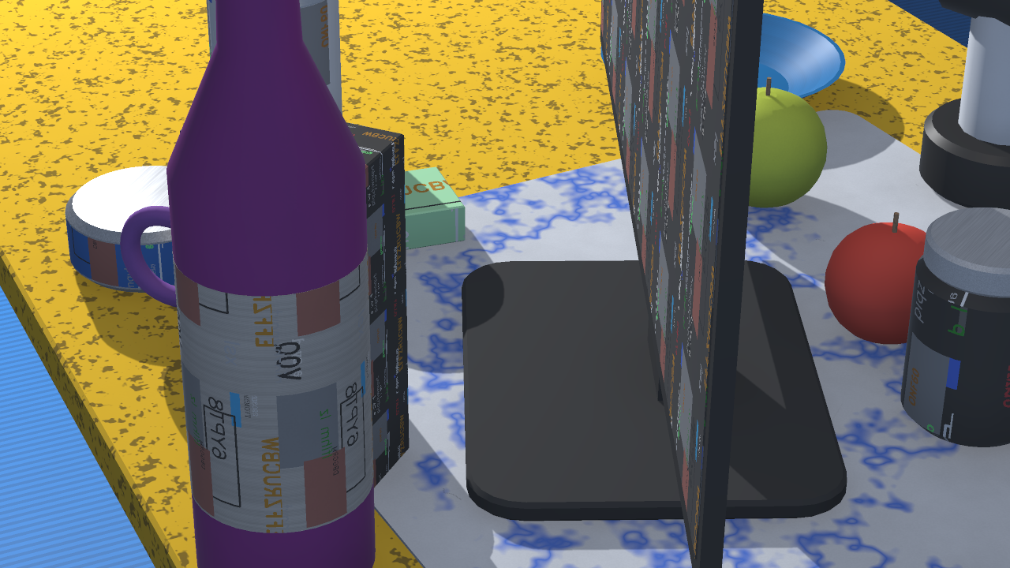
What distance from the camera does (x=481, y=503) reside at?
932mm

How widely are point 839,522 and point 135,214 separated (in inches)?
14.66

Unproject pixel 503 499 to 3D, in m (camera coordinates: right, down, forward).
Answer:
(-0.001, 0.094, 0.926)

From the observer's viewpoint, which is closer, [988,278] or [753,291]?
[988,278]

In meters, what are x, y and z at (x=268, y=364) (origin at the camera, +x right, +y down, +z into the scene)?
(-0.091, 0.031, 0.816)

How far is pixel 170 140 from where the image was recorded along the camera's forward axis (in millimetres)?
1261

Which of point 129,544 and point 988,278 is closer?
point 988,278

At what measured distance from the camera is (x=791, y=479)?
0.94m

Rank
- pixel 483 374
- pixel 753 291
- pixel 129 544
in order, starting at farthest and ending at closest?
pixel 129 544 → pixel 753 291 → pixel 483 374

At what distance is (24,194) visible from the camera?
1.20 metres

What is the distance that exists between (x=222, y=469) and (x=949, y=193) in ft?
1.69

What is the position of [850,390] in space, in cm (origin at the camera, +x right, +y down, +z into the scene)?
(16.6, 5.1, 102.4)

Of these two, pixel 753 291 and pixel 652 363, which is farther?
pixel 753 291

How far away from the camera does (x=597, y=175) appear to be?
1.22m

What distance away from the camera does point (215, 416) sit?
83.6cm

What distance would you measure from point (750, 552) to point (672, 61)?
0.724ft

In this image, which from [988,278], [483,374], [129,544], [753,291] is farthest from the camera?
[129,544]

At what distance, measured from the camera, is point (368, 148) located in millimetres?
884

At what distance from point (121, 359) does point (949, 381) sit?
0.40 m

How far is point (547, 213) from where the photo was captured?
118.1cm

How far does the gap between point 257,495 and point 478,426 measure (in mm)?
156

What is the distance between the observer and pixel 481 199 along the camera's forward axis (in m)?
1.19
